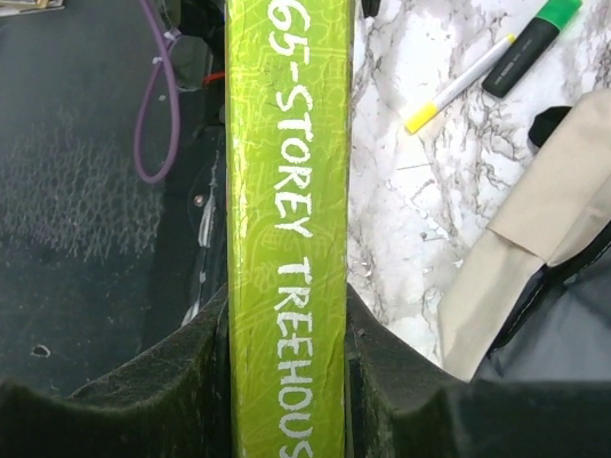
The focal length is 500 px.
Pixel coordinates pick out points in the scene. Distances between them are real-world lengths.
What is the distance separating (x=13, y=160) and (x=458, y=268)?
1.921ft

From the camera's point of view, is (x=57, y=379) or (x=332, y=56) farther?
(x=57, y=379)

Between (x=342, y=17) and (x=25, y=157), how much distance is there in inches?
26.49

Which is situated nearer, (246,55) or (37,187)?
(246,55)

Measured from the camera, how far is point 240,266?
9.3cm

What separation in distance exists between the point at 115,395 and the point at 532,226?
360 millimetres

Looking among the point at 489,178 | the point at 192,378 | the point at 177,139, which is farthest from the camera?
the point at 177,139

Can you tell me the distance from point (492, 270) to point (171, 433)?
346 mm

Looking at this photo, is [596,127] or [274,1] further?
[596,127]

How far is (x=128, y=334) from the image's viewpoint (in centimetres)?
50.5

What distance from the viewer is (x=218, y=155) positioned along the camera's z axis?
52.3 centimetres

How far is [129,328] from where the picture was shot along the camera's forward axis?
19.93 inches

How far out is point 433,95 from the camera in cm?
45.8

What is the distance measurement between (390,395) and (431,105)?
421mm

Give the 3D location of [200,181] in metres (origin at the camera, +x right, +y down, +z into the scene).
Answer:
(-0.111, -0.051, 0.525)

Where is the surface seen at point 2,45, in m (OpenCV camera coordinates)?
(-0.455, -0.277, 0.742)

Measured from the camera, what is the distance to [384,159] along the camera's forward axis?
0.458m

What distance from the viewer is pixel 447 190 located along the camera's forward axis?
42.9 centimetres

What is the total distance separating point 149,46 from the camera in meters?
0.615

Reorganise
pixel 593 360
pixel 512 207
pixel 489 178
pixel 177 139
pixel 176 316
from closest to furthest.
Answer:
pixel 593 360 < pixel 512 207 < pixel 489 178 < pixel 176 316 < pixel 177 139

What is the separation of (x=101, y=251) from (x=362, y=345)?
0.516m

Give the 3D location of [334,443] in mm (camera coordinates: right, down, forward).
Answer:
(6, 43, 98)

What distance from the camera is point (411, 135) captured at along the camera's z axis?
0.455 meters
